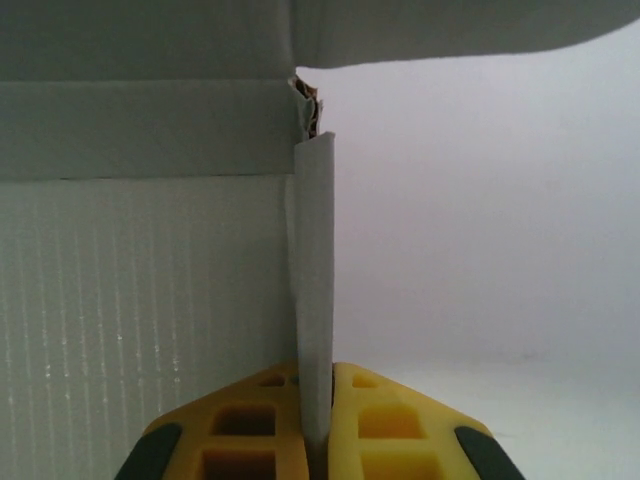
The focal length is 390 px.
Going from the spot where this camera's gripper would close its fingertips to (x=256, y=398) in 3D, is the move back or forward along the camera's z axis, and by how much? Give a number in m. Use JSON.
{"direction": "back", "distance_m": 0.020}

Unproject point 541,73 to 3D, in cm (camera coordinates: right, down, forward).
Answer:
(11.1, -8.4, 19.5)

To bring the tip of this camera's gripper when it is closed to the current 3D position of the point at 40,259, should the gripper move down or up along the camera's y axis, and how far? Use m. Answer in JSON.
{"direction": "up", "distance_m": 0.029}

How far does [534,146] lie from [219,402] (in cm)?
18.4

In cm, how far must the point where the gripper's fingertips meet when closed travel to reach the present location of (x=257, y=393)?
2.3

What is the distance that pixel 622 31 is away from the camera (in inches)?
7.83

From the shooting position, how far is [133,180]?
13.9 cm

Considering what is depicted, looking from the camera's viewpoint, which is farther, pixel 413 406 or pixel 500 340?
pixel 500 340

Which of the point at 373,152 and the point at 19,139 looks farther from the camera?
the point at 373,152

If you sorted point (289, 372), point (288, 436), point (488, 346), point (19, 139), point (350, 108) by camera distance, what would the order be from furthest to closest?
1. point (350, 108)
2. point (488, 346)
3. point (19, 139)
4. point (289, 372)
5. point (288, 436)

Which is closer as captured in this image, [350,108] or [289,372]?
[289,372]

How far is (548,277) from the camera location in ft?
0.574

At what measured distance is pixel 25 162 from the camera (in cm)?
13.7

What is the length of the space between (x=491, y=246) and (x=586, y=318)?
5.1cm

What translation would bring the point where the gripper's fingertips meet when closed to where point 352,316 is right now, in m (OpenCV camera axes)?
(0.012, -0.002, 0.080)

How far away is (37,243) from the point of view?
13.9cm

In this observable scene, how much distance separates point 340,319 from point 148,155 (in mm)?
102

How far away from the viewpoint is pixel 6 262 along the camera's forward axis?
13.8cm

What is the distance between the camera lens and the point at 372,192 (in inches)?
7.27

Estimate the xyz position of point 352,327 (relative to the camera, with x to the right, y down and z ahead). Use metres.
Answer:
(0.013, 0.039, 0.172)

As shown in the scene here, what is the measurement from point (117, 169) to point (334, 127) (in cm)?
10.0

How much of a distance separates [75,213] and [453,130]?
0.547 feet

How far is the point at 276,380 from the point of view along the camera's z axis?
0.082 m

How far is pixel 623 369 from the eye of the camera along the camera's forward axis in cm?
16.7

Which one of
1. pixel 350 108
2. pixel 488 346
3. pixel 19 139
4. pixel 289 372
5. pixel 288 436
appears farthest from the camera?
pixel 350 108

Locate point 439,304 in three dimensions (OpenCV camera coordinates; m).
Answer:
(0.052, 0.029, 0.174)

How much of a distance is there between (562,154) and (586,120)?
0.074 feet
